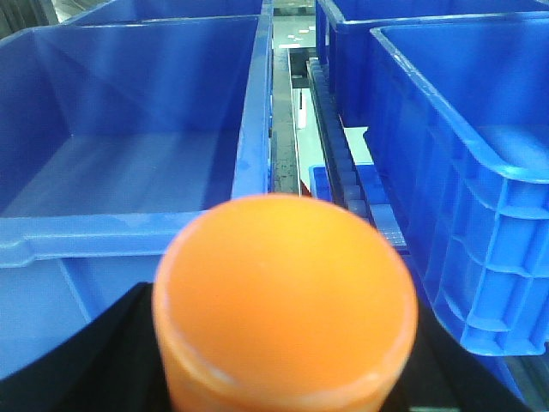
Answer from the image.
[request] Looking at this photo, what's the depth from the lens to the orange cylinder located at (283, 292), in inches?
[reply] Looks like 2.9 in.
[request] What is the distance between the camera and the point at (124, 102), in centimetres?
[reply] 62.9 cm from the camera.
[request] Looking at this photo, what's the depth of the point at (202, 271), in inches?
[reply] 3.0 in.
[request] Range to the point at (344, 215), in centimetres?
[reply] Looks like 8.8 cm.
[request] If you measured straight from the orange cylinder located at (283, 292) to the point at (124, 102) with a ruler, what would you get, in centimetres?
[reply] Around 61.0 cm, point to point.
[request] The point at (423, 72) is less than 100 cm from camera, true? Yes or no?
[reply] Yes.
